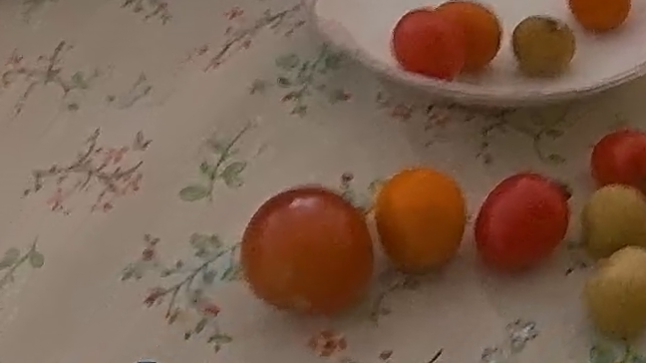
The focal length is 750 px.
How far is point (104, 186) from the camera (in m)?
0.30
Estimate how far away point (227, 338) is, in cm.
24.6
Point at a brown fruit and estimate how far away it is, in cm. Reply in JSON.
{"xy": [624, 294], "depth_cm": 21.7}
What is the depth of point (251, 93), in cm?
32.4
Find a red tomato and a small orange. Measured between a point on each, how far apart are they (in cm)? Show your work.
Red tomato: pixel (524, 217), depth ~ 24.0 cm
Small orange: pixel (419, 213), depth ~ 24.2 cm
Gap across the image ~ 3.6 cm
Depth gap = 24.2 - 24.0 = 0.2 cm
Straight-line distance = sqrt(gap across the image**2 + depth gap**2) = sqrt(3.6**2 + 0.2**2) = 3.6 cm
